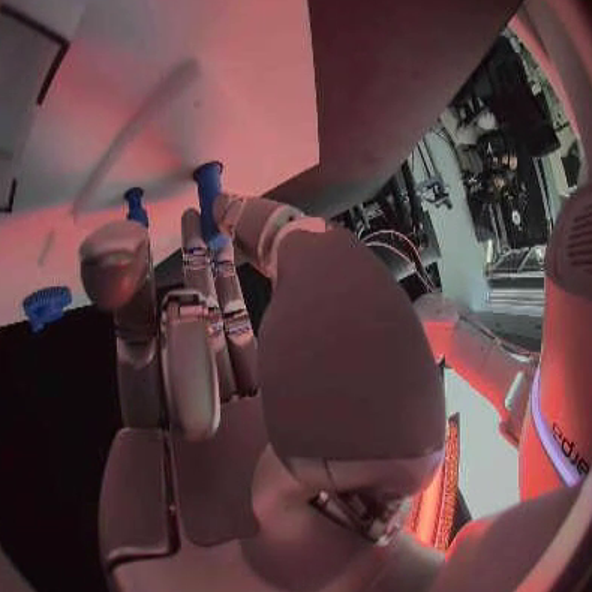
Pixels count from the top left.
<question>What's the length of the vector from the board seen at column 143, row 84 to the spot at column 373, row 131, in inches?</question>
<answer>8.7 inches</answer>
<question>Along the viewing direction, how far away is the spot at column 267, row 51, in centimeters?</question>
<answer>6.4 centimeters</answer>
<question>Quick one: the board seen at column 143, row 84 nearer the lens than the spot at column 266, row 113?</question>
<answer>yes</answer>
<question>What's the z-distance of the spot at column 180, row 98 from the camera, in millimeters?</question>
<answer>62 millimeters</answer>
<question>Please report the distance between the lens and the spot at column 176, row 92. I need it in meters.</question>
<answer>0.058 meters</answer>
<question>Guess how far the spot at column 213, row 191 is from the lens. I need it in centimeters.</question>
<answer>10.9 centimeters</answer>
